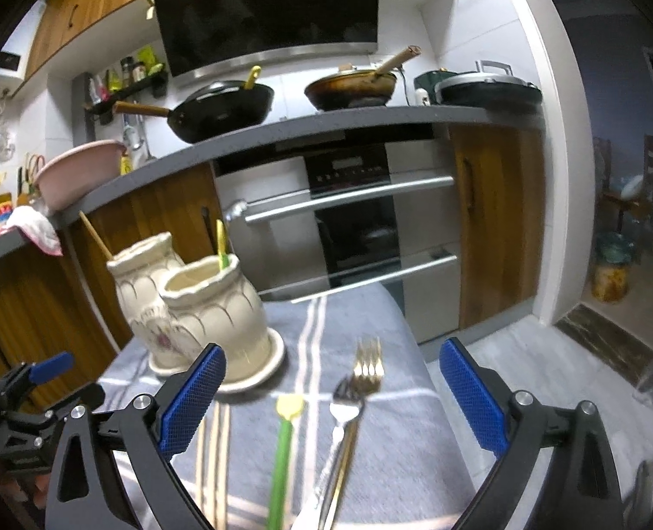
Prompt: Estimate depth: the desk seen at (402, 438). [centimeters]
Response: Approximately 15.6 centimeters

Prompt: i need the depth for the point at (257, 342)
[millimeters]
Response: Approximately 228 millimeters

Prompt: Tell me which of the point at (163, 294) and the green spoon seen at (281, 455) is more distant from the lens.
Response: The point at (163, 294)

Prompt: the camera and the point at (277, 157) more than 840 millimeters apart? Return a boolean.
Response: False

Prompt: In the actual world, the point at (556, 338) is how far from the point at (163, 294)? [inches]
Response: Approximately 45.9 inches

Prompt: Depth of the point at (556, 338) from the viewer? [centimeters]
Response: Approximately 71.1 centimeters

